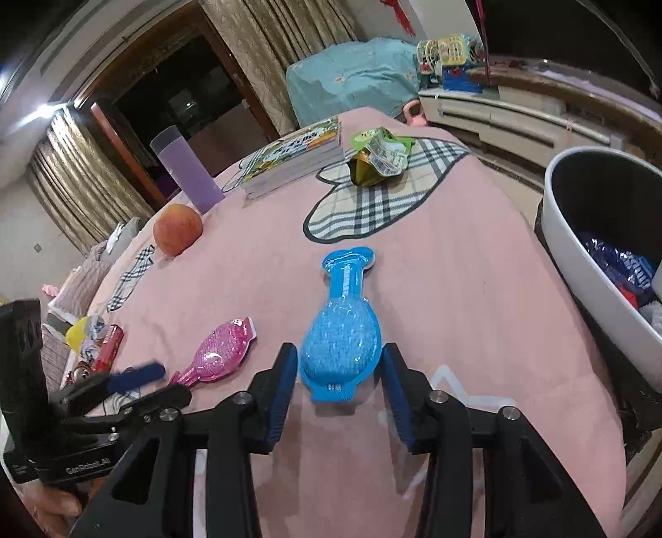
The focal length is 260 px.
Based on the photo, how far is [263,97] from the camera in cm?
174.4

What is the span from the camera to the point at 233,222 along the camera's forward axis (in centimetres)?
33.6

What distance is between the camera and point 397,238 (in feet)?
0.574

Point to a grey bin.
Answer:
(579, 265)

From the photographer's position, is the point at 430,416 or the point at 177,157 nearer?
the point at 430,416

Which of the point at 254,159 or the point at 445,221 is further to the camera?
the point at 254,159

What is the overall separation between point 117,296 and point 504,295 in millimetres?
670

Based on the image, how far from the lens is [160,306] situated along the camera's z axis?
286mm

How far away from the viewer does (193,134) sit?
8.960ft

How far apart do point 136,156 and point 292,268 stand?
395.8 centimetres

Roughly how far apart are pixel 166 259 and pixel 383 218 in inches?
15.84

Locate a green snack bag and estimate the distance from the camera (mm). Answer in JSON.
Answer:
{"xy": [381, 153], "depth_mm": 228}

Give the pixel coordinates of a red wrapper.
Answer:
[109, 346]

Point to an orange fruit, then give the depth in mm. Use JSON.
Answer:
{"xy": [178, 228], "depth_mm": 352}

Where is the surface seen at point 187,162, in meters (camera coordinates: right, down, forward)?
(-0.281, -0.228, 0.380)

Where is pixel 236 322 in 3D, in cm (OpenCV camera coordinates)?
(-7.4, 2.8, 17.7)

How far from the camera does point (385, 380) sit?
0.109 m

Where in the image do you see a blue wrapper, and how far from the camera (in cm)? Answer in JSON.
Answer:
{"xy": [339, 331], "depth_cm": 12.4}

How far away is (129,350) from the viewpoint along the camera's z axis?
260 millimetres

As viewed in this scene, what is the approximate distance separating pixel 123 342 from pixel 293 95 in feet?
7.179

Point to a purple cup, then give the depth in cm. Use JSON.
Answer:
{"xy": [186, 174], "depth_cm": 38.9}

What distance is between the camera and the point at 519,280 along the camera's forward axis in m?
0.112

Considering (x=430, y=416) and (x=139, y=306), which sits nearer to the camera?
(x=430, y=416)
